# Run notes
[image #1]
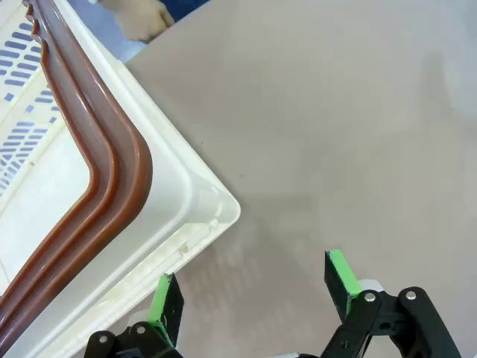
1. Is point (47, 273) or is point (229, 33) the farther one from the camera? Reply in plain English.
Seen from the camera, of point (47, 273) and point (229, 33) the further one is point (229, 33).
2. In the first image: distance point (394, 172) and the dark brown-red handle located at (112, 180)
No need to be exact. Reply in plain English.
Taking depth into account, point (394, 172) and the dark brown-red handle located at (112, 180) are 27 cm apart.
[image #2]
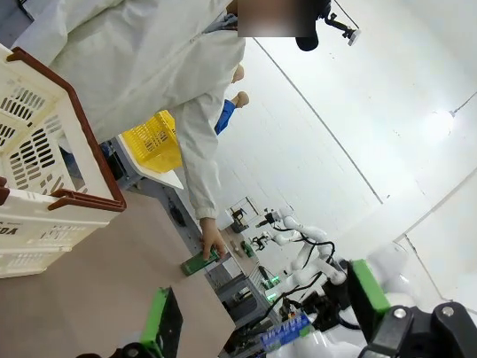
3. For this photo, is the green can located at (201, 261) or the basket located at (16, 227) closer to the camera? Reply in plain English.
Between the green can located at (201, 261) and the basket located at (16, 227), the one more in the foreground is the basket.
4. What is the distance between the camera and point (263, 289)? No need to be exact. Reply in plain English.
Seen from the camera, point (263, 289) lies at a depth of 273 cm.
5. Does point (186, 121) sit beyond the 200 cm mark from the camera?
No.
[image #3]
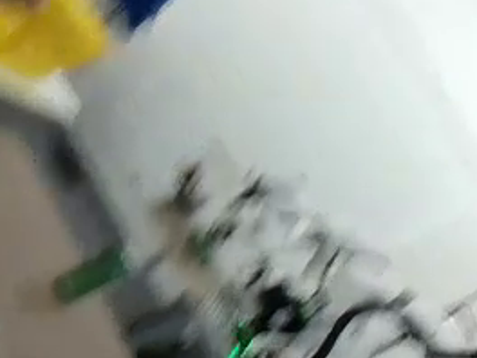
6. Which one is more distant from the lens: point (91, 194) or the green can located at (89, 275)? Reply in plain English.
When point (91, 194) and the green can located at (89, 275) are compared by camera distance, the farther is point (91, 194).
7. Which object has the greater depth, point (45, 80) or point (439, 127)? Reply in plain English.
Comparing how far point (45, 80) and point (439, 127) are from the camera, the farther is point (439, 127).
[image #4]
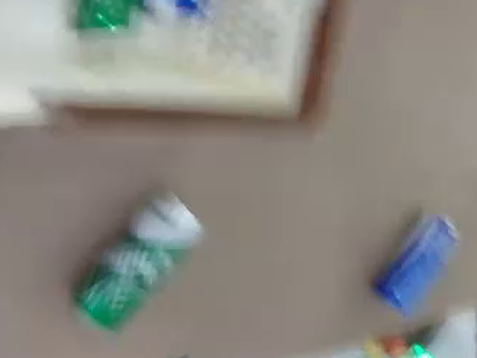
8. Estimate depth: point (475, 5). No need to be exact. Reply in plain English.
Point (475, 5) appears at a camera distance of 61 cm.
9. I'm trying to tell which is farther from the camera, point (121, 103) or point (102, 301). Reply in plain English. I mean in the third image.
Checking point (121, 103) against point (102, 301), the farther from the camera turns out to be point (121, 103).
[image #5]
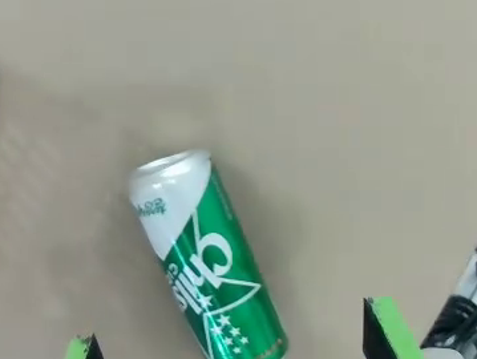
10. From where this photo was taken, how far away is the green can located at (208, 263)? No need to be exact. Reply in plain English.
In this image, the depth of the green can located at (208, 263) is roughly 25 cm.
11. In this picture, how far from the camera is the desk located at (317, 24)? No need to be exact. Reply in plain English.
From the viewpoint of this photo, the desk located at (317, 24) is 30 cm away.
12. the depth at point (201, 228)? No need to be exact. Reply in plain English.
Point (201, 228) lies at roughly 25 cm from the camera.
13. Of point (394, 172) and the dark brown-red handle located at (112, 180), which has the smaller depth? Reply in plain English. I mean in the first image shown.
Of point (394, 172) and the dark brown-red handle located at (112, 180), the shallower in depth is the dark brown-red handle located at (112, 180).
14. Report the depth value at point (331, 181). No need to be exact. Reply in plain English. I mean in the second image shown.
Along the camera's viewing axis, point (331, 181) is 432 cm out.
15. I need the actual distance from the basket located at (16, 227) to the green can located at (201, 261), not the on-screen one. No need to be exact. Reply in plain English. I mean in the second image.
The straight-line distance between the basket located at (16, 227) and the green can located at (201, 261) is 79 cm.
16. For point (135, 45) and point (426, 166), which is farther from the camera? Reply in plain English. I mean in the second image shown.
Out of point (135, 45) and point (426, 166), the one further from the camera is point (426, 166).
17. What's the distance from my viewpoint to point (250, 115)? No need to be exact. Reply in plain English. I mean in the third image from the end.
The camera depth at point (250, 115) is 450 cm.
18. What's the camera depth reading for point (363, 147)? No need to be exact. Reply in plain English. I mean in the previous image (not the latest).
Judging by eye, point (363, 147) is 59 cm from the camera.
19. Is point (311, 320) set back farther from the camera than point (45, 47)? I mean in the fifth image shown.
Yes.
